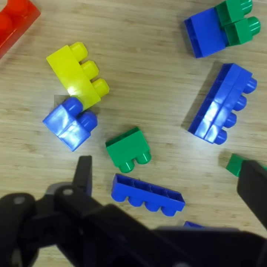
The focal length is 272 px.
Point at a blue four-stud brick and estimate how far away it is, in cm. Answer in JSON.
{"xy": [148, 193], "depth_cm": 45.5}
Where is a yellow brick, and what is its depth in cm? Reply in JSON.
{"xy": [75, 76], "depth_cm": 39.8}
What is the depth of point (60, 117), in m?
0.391
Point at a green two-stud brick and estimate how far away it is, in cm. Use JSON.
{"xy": [129, 148], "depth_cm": 43.6}
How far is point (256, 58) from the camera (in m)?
0.455
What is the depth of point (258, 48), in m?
0.452
